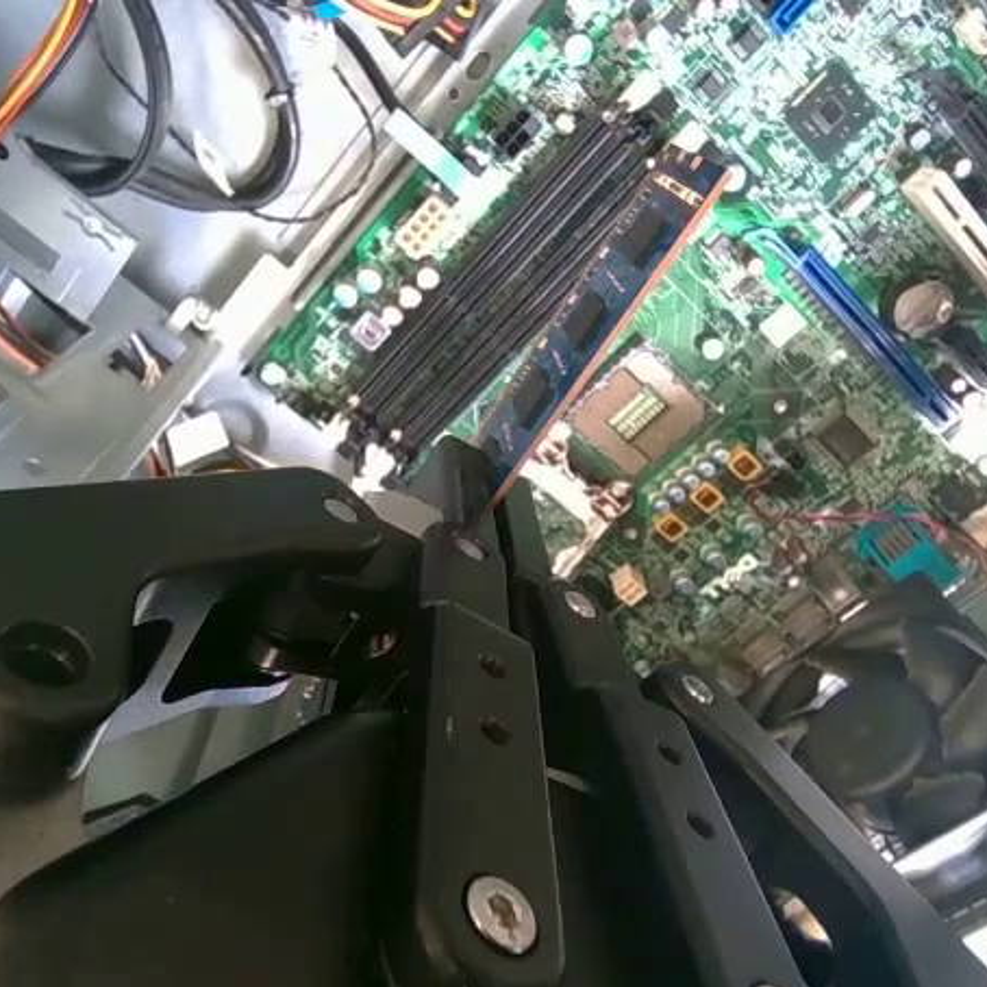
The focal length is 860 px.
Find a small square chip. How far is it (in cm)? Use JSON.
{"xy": [831, 109], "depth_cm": 27.0}
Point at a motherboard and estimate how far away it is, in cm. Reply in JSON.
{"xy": [901, 303], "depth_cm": 29.5}
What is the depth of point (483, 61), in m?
0.275
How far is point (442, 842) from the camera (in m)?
0.065
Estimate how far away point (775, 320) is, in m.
0.304
